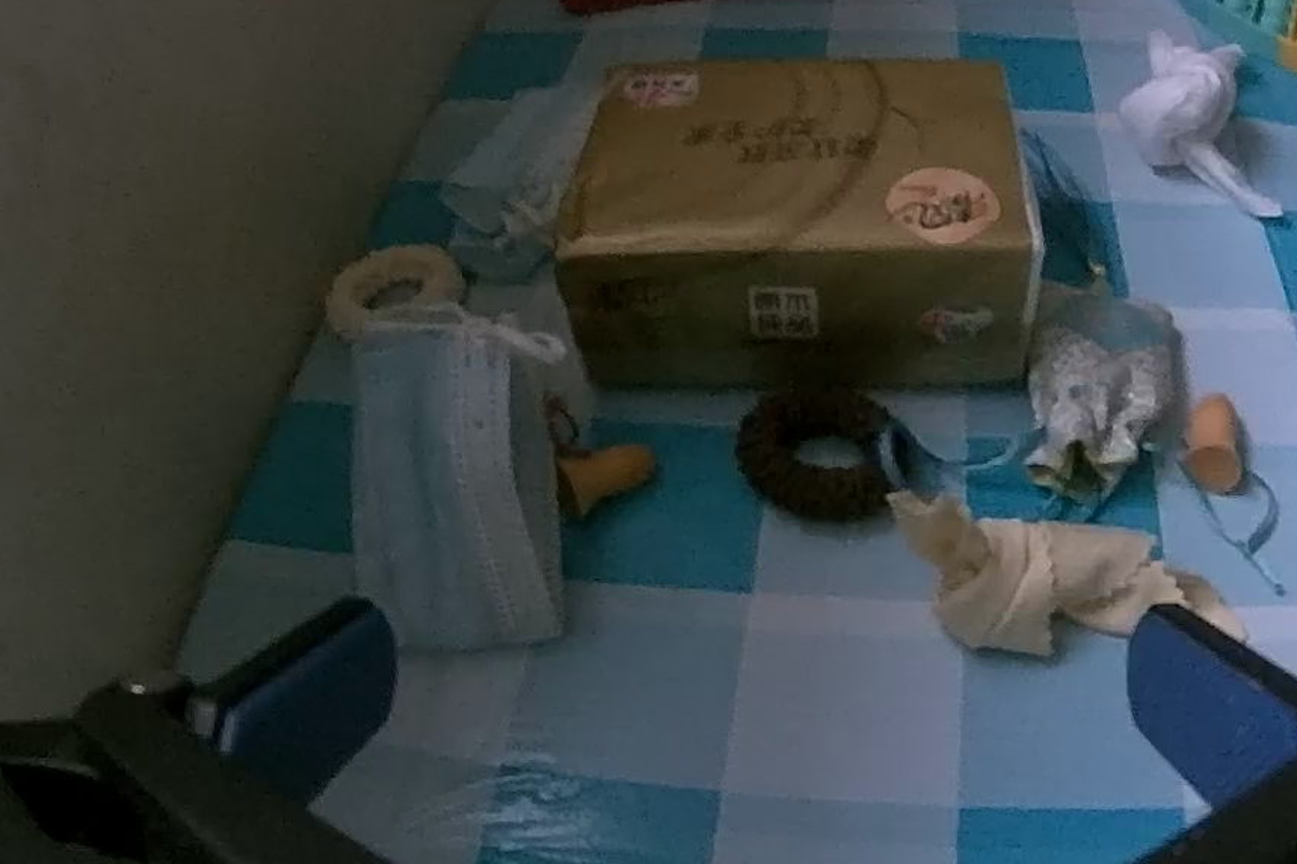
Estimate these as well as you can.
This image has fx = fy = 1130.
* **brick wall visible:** No.
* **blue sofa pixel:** Not in frame.
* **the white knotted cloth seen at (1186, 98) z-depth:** 38 centimetres.
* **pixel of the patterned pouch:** (1102, 385)
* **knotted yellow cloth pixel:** (1027, 570)
